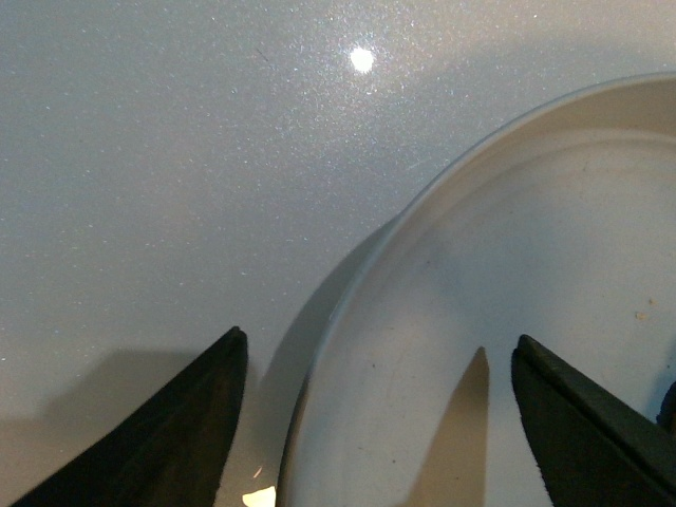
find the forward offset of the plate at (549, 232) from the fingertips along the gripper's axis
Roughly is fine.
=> approximately 24 millimetres
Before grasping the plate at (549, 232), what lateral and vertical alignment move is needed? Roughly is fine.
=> right 48 millimetres and up 19 millimetres
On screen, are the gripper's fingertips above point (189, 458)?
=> yes
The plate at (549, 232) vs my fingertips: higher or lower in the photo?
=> higher
